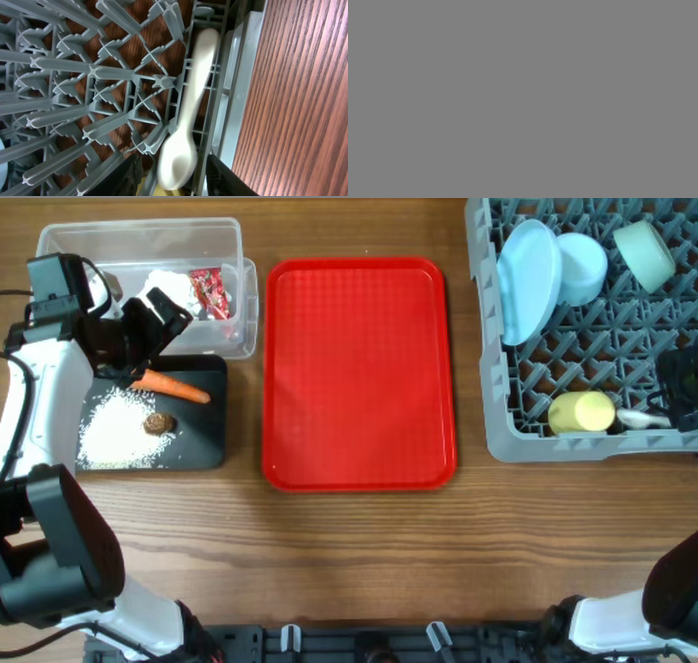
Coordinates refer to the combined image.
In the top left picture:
Do you know how far the fingertips are from the spoon seen at (188, 116) in metres? No need to be exact.

about 0.11 meters

